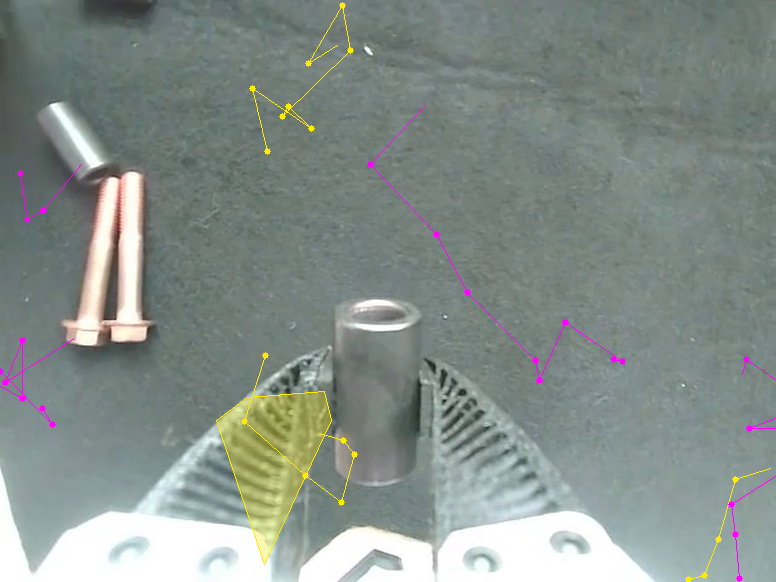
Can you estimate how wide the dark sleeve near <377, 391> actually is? The dark sleeve near <377, 391>: about 1.9 centimetres.
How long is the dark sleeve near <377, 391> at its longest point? Roughly 4.3 centimetres at its longest.
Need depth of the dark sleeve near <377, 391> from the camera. About 12.0 centimetres from the camera.
